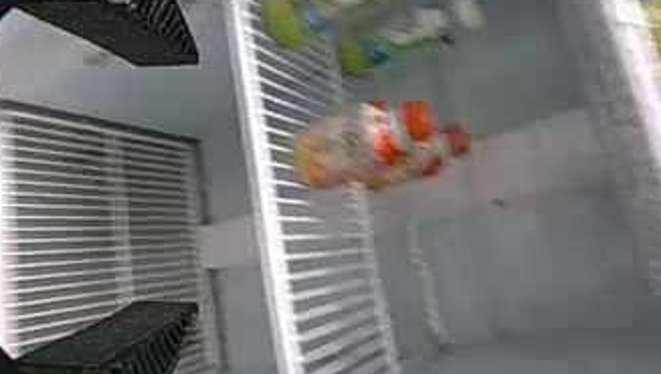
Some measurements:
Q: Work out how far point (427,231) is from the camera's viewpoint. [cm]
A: Its depth is about 64.0 centimetres.
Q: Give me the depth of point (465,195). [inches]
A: The depth is 24.2 inches.
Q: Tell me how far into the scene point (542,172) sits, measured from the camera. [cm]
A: 56.1 centimetres.
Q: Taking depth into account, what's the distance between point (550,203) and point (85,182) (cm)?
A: About 70.3 centimetres.
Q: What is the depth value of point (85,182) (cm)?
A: Roughly 72.9 centimetres.
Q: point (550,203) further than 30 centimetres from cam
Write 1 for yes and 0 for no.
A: 1
